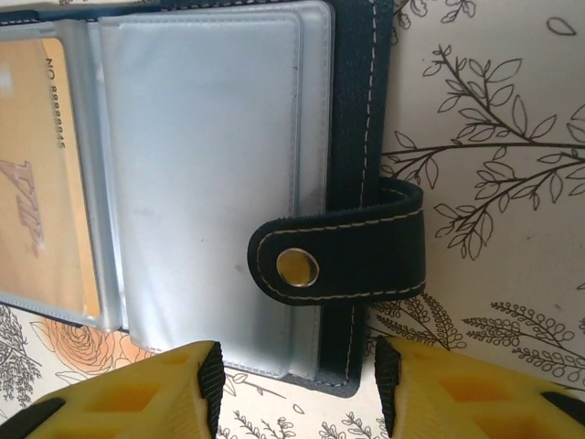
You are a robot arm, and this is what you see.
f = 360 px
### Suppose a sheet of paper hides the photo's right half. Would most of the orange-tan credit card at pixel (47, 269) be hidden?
no

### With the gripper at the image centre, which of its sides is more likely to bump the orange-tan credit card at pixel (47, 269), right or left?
left

